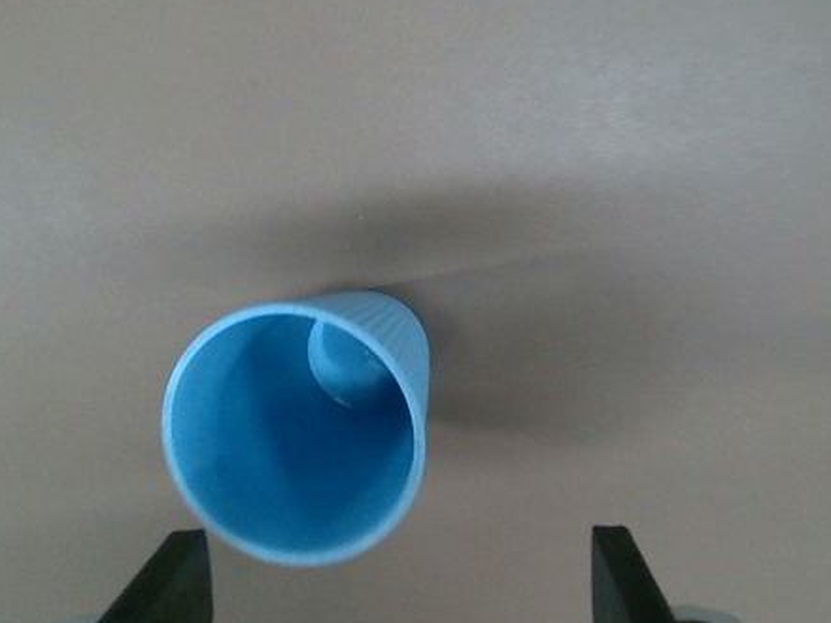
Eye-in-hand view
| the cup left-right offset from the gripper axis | left: 0.053 metres |
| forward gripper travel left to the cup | 0.146 metres |
